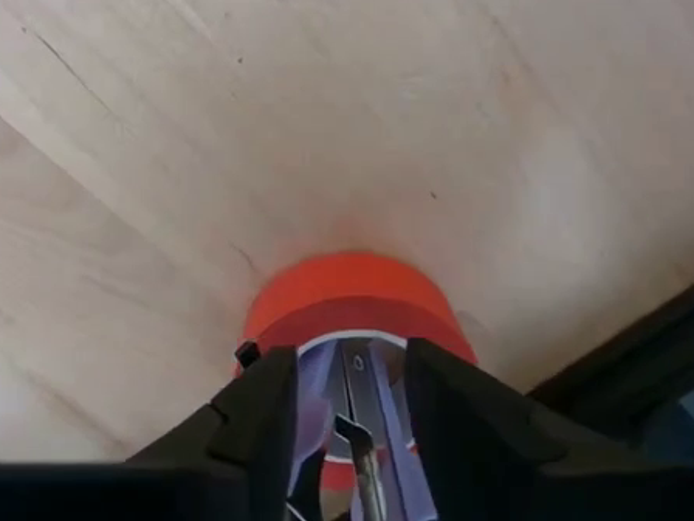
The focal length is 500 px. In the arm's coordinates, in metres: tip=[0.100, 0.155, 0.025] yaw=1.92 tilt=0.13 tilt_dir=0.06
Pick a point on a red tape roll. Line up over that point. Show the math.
Red tape roll: pixel (346, 303)
Spot straight below the gripper: (347, 344)
Gap right in the image ≈ -0.001 m
Gap up in the image ≈ 0.009 m
Image right, in the arm's axes = (cos(yaw), sin(yaw)) = (cos(1.92), sin(1.92)) = (-0.342, 0.940)
Image up, in the arm's axes = (-sin(yaw), cos(yaw)) = (-0.940, -0.342)
Move = gap right × image right + gap up × image up = -0.001 × (-0.342, 0.940) + 0.009 × (-0.940, -0.342) = (-0.008, -0.004) m
Goal = tip + move = (0.100, 0.155) + (-0.008, -0.004) = (0.092, 0.151) m
Distance to move = √((-0.008)² + (-0.004)²) = 0.009 m
Lined up already (within 0.02 m)? 0.009 < 0.02, so yes
